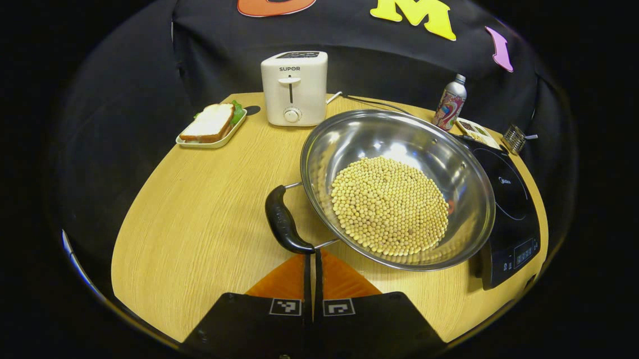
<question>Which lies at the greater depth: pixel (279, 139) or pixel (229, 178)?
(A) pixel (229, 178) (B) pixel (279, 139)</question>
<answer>B</answer>
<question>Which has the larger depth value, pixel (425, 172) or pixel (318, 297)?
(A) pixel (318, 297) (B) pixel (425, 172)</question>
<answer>B</answer>
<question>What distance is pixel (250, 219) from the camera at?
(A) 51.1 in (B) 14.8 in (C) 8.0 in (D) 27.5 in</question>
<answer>C</answer>
